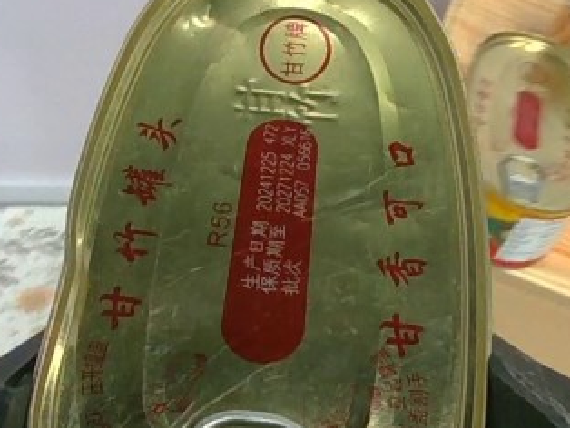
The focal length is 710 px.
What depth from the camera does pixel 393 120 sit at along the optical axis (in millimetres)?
137

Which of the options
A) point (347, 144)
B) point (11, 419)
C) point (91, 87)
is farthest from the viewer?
point (91, 87)

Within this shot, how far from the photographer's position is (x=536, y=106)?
371 mm

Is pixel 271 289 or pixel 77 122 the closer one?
pixel 271 289

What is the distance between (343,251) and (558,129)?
0.274 meters

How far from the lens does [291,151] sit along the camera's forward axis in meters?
0.133

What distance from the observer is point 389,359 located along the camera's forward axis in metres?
0.112

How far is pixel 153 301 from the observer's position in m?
0.114

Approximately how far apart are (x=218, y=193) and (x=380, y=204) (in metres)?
0.029

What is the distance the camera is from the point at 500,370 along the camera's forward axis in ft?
0.340

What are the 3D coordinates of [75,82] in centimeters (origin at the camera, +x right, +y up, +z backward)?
(-19.1, 12.0, -64.7)

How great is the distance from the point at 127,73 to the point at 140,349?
5.3 centimetres

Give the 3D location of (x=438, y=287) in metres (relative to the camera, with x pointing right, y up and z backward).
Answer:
(0.025, -0.012, -0.118)

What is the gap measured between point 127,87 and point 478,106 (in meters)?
0.263

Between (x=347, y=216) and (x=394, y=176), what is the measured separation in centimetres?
1.2

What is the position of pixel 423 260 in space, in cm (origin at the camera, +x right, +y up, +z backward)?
(2.4, -0.8, -12.2)

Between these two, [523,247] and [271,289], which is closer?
[271,289]

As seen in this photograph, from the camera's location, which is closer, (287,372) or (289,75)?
(287,372)

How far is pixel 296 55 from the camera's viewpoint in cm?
14.5

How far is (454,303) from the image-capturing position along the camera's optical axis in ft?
0.379

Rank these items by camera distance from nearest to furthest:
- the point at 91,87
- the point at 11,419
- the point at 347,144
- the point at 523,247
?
the point at 11,419 → the point at 347,144 → the point at 523,247 → the point at 91,87

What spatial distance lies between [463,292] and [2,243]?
63.9 cm

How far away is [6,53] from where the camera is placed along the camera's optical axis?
61.4 centimetres
